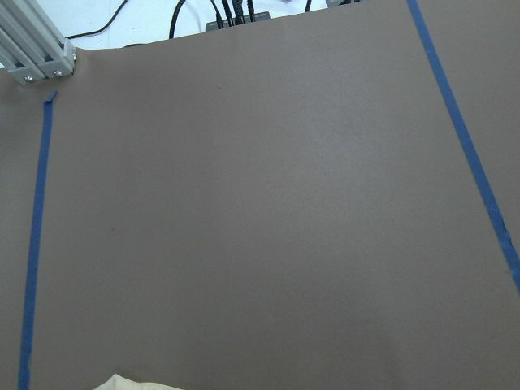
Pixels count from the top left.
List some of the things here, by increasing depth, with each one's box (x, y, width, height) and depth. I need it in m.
blue tape strip: [18, 91, 39, 299], 0.308 m
blue tape strip: [407, 0, 113, 293], 0.312 m

